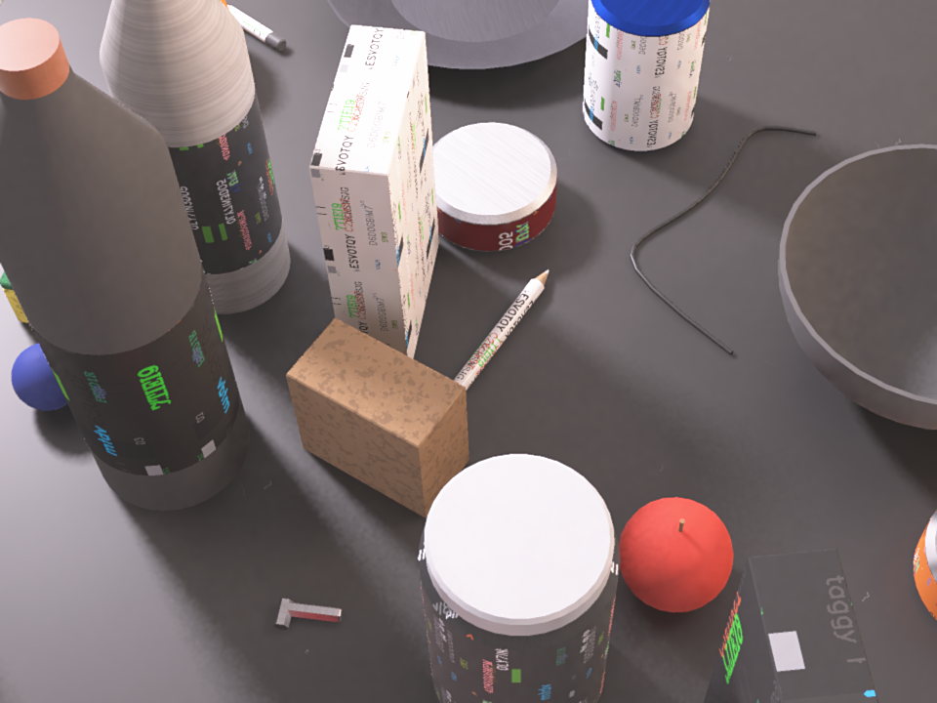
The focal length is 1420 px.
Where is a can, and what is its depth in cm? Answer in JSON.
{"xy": [643, 70], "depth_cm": 87.8}
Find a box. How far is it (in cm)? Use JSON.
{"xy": [379, 186], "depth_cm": 70.8}
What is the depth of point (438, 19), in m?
1.015
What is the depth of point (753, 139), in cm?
94.8
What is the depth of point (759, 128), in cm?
94.9
